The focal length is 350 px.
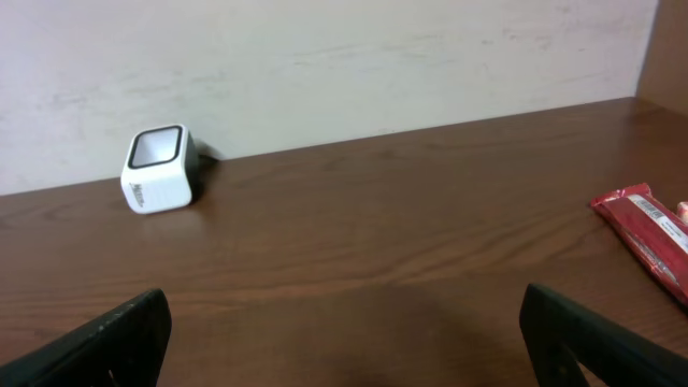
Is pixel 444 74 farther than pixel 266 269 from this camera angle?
Yes

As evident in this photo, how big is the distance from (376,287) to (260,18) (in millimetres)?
428

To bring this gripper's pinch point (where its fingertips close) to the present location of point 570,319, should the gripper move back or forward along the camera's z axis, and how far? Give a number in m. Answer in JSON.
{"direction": "back", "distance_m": 0.018}

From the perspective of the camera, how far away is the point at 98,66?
0.53m

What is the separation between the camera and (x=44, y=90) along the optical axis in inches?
21.56

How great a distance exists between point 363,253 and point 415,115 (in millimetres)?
330

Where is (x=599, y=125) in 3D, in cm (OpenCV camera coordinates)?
(39.6, -10.2, 53.0)

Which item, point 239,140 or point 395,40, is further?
point 239,140

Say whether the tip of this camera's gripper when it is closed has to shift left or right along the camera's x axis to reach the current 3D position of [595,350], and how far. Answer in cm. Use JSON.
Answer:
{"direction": "right", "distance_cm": 5.2}

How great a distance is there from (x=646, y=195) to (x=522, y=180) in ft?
0.41

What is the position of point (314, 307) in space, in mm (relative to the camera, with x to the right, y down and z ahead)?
(-24, 104, 312)

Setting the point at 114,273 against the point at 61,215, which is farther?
the point at 61,215

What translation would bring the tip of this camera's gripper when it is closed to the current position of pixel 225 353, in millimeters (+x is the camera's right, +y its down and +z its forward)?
(-95, 98, 191)

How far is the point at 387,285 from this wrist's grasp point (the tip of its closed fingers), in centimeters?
23.6

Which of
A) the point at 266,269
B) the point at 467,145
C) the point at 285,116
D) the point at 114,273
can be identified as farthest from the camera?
the point at 285,116

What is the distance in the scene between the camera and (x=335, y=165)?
548 mm

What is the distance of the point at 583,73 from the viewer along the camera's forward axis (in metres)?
0.59

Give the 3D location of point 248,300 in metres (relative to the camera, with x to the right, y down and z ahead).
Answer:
(-0.087, 0.103, 0.331)

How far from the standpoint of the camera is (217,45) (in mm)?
534

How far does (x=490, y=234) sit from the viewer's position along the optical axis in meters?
0.36

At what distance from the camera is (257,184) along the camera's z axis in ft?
1.75

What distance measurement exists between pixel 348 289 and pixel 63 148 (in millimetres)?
581

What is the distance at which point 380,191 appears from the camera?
1.518 ft

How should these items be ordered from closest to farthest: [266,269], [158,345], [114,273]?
[158,345], [266,269], [114,273]

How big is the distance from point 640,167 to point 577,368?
1.516 ft

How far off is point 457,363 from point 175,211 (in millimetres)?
421

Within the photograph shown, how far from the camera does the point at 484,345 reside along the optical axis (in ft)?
0.84
